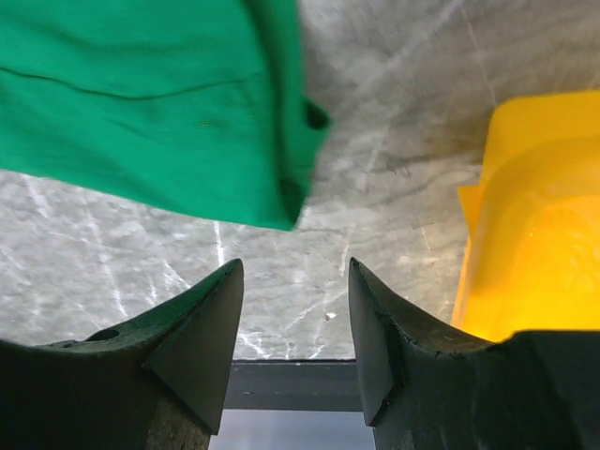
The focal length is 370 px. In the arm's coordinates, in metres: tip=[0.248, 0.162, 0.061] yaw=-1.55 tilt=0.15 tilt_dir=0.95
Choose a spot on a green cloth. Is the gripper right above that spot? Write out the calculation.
Green cloth: pixel (170, 105)
Where the gripper would land: (309, 189)
Gap right in the picture ~ -0.054 m
Gap up in the picture ~ 0.049 m
Picture right, in the arm's axes = (cos(yaw), sin(yaw)) = (cos(-1.55), sin(-1.55)) = (0.021, -1.000)
Picture up, in the arm's axes = (-sin(yaw), cos(yaw)) = (1.000, 0.021)
Move = gap right * picture right + gap up * picture up = -0.054 * (0.021, -1.000) + 0.049 * (1.000, 0.021) = (0.048, 0.055) m
Target = tip + move = (0.248, 0.162) + (0.048, 0.055) = (0.296, 0.217) m
Length of the move = sqrt(0.048**2 + 0.055**2) = 0.073 m
Lined up (within 0.02 m)? 0.073 >= 0.02, so no
